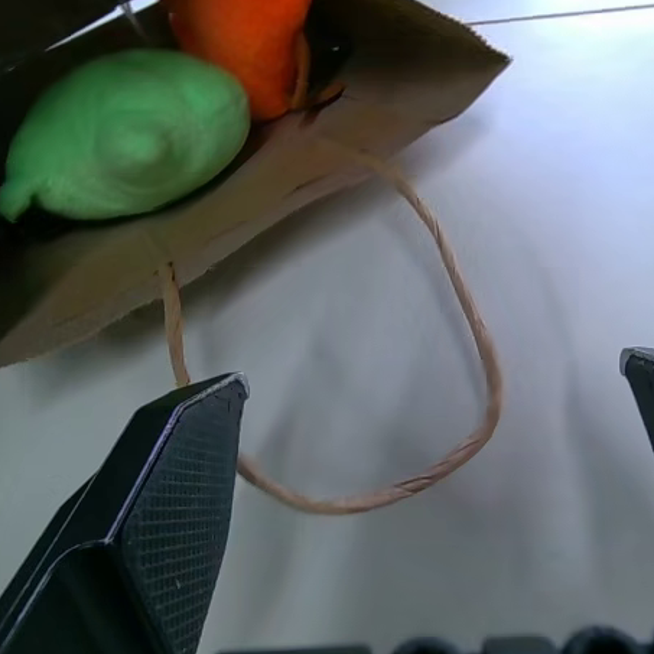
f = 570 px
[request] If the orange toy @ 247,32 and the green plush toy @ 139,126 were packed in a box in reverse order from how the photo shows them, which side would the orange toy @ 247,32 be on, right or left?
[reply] left
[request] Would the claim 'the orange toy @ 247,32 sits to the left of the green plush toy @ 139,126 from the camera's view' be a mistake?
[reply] yes
